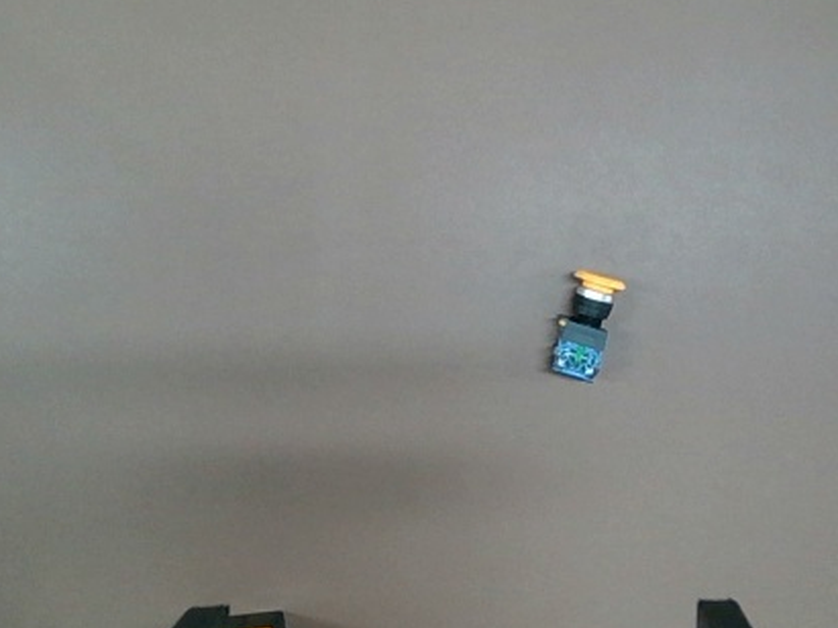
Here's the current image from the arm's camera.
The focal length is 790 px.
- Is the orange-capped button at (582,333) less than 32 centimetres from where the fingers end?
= no
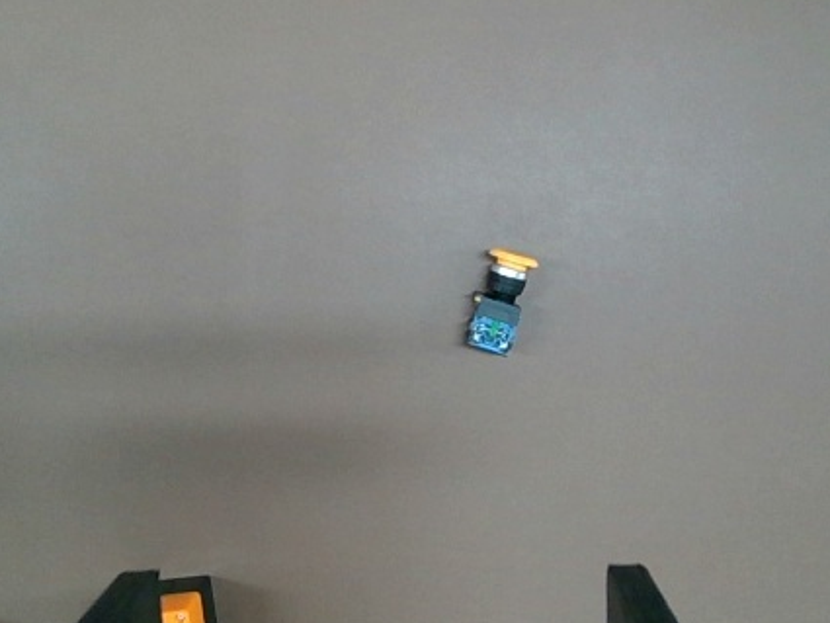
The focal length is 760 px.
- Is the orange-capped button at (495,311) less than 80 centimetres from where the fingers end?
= yes
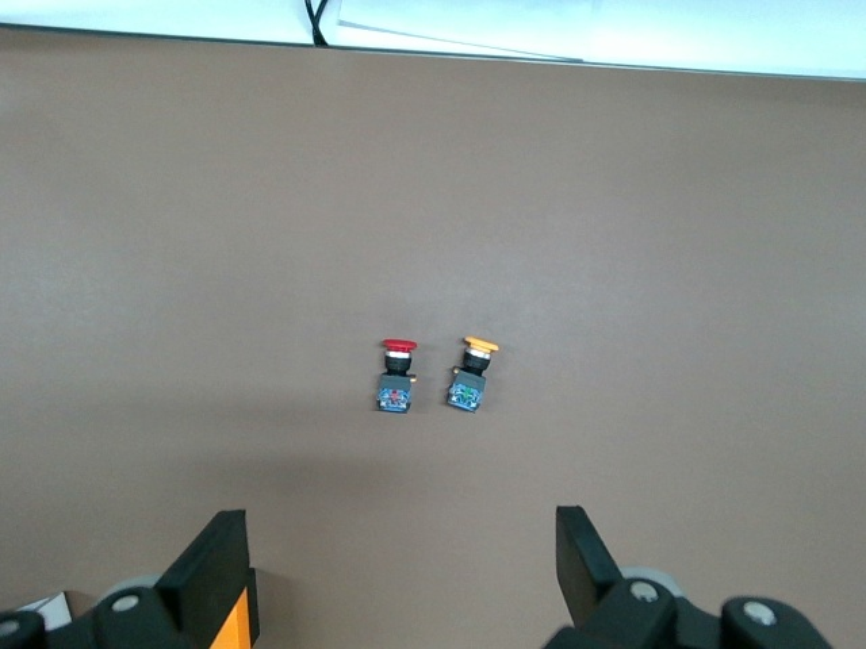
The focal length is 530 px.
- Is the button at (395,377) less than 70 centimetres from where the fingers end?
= yes
